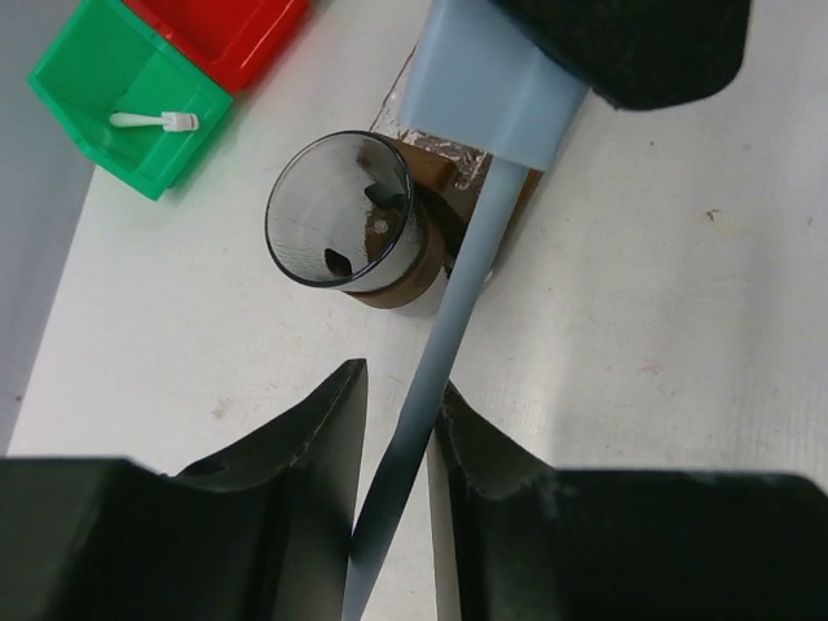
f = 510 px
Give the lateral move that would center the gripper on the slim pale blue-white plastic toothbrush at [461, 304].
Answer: Right: 16 mm
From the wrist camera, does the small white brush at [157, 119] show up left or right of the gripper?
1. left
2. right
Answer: 1.
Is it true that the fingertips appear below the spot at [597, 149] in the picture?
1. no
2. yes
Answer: 2.
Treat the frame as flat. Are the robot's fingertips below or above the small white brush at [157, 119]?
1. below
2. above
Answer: 1.
